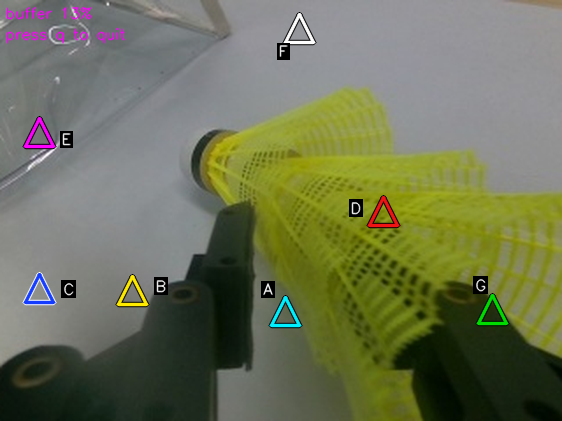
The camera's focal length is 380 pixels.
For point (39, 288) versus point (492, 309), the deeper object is point (39, 288).
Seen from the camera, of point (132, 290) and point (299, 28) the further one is point (299, 28).
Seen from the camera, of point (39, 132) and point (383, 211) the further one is point (39, 132).
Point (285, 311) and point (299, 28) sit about 19.0 cm from each other.
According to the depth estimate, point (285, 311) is 12.7 cm from the camera.
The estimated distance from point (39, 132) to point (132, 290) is 12.6 cm.
